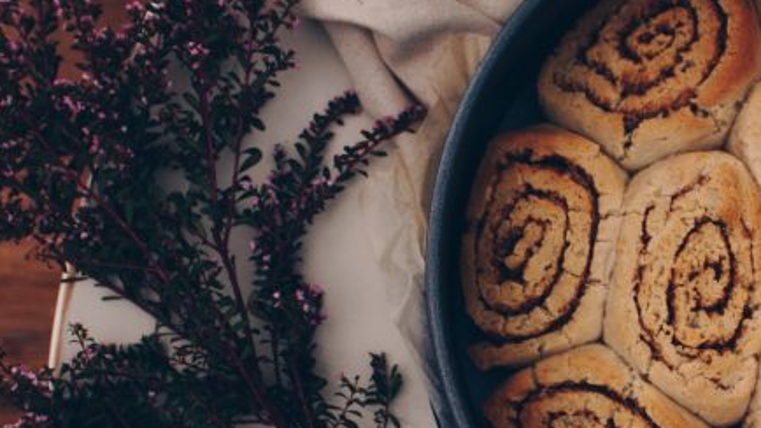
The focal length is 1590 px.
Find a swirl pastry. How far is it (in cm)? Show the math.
Pixel: (695, 281)
Opposite edges: (691, 155), (702, 418)
Apparent size = sqrt((702 - 691)**2 + (418 - 155)**2) = 263 px
True size ~ 8.3 cm
Distance = focal length * true size / apparent size = 1590 * 8.3 / 263 = 50.2 cm
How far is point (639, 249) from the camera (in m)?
0.504
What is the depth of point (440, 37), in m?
0.520
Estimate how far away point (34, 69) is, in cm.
48.8
